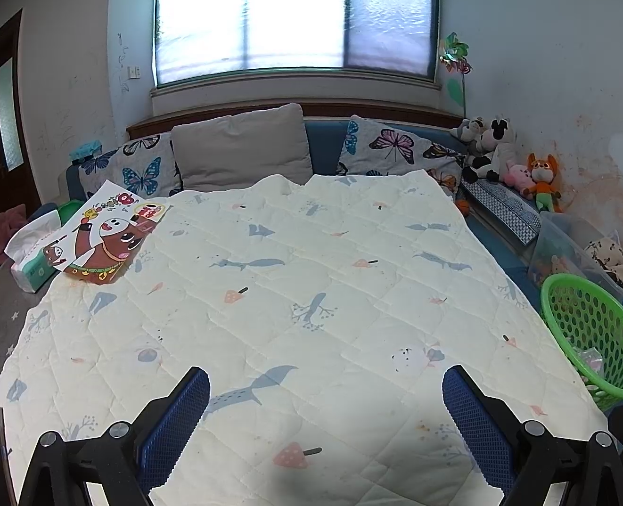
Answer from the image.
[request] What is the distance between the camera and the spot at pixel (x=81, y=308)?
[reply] About 32.6 cm.
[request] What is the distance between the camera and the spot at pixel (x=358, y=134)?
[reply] About 122.1 cm.
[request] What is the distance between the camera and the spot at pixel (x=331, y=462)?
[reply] About 18.2 cm.
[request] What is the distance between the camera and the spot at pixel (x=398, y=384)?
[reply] About 24.2 cm.
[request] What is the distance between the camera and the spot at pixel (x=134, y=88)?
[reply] About 136.6 cm.
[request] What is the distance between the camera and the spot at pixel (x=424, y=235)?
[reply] About 47.0 cm.
